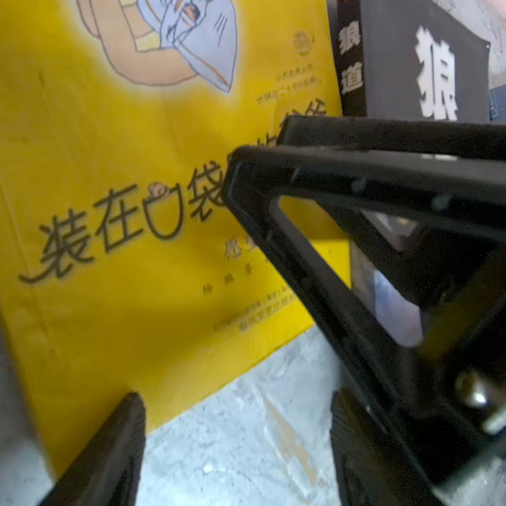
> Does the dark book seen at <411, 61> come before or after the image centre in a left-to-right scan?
After
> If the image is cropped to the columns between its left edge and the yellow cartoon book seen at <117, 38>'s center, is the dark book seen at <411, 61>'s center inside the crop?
No
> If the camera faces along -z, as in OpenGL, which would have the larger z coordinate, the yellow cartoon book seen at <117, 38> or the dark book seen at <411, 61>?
The yellow cartoon book
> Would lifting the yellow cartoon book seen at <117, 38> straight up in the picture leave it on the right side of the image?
No
